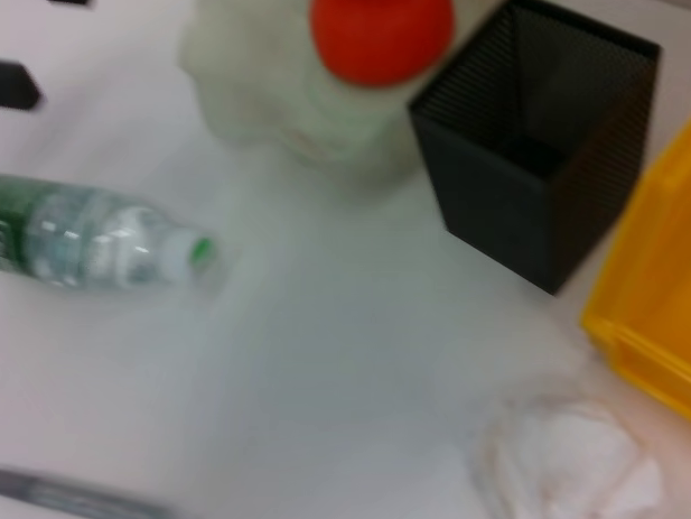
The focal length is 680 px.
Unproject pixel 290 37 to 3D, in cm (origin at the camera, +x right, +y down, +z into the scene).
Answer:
(-3.6, -14.8, 45.5)

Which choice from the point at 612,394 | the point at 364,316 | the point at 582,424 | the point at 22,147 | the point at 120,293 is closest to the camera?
the point at 582,424

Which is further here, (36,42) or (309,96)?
(36,42)

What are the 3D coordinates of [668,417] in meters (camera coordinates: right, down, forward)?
(0.142, 0.069, 0.298)

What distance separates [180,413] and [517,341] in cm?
18.0

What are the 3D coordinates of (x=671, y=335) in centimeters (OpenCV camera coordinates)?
(15.0, 3.5, 31.1)

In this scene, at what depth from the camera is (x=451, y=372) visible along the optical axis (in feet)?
1.091

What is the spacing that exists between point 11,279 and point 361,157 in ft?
0.783

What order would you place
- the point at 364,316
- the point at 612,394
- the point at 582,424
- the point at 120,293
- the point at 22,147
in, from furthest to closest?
the point at 22,147 > the point at 120,293 > the point at 364,316 > the point at 612,394 > the point at 582,424

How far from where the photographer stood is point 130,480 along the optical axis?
35.5 centimetres

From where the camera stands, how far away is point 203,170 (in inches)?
17.34

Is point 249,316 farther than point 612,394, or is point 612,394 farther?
point 249,316

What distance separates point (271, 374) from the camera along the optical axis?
359 millimetres

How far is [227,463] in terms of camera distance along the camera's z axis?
0.344 m

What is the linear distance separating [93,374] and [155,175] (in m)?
0.136

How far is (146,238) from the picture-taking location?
371 millimetres

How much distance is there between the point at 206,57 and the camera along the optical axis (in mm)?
416

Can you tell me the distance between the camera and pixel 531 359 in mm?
325

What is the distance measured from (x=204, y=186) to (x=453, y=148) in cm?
20.6

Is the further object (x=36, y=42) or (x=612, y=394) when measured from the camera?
(x=36, y=42)

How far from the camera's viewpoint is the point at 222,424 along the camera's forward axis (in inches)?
13.96

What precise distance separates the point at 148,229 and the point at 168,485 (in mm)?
135

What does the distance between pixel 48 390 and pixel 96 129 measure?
192 mm
